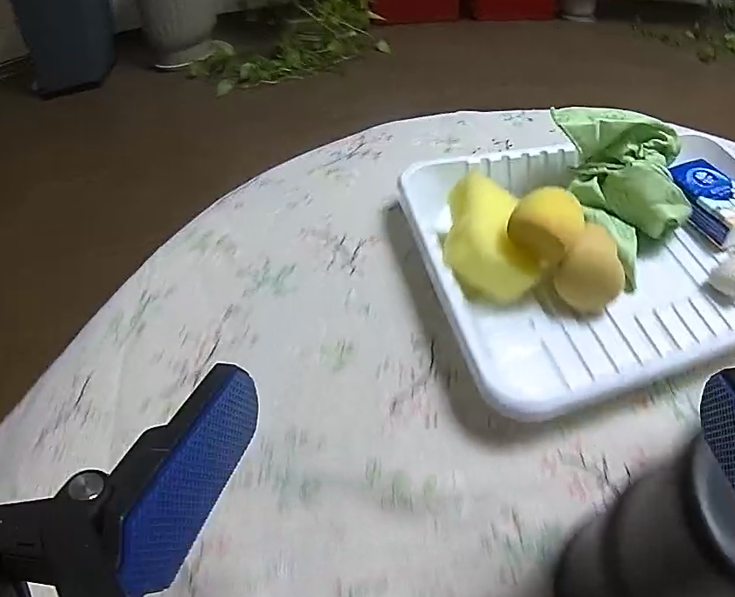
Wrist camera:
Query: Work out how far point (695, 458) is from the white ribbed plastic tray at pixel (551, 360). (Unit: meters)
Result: about 0.154 m
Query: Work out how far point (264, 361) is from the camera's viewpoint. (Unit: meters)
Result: about 0.283 m
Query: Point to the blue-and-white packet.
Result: (722, 198)
